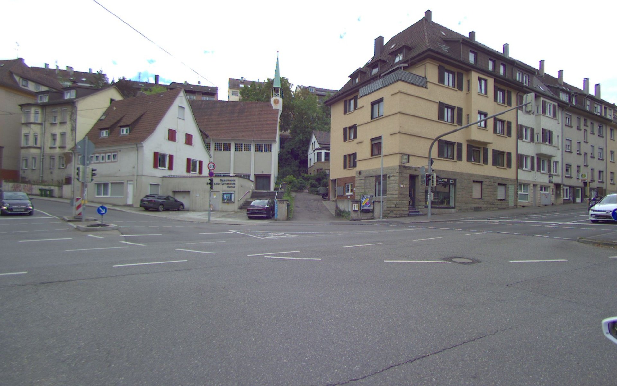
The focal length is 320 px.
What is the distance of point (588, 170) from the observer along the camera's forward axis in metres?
41.9

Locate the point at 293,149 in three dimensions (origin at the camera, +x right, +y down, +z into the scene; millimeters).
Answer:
(-3660, -9149, 66218)

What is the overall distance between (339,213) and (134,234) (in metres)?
16.2

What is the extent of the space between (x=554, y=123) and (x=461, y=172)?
18.8 meters

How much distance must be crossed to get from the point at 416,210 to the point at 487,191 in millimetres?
10206

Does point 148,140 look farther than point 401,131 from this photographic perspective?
Yes

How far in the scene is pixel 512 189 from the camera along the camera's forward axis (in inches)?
1266

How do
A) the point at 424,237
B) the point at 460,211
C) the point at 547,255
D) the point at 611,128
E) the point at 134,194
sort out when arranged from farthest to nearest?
1. the point at 611,128
2. the point at 134,194
3. the point at 460,211
4. the point at 424,237
5. the point at 547,255

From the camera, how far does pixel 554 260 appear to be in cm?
732

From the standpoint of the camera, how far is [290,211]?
1046 inches

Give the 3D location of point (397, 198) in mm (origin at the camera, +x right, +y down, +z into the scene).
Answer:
(6578, 206, 24000)

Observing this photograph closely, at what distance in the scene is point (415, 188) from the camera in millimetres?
25234

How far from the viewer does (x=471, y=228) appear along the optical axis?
1352 centimetres

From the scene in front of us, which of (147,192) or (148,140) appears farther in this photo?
(148,140)

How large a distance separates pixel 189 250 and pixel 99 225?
822 centimetres

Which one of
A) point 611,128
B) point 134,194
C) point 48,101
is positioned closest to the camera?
point 134,194

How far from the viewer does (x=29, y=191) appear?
38.4 m

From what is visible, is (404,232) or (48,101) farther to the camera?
(48,101)

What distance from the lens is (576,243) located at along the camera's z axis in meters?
9.72

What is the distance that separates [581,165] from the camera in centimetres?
4063

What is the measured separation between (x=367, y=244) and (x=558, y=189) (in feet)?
128

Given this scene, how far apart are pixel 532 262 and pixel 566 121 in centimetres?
4262

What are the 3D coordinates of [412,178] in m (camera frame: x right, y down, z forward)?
(8.19, -1.29, 25.39)
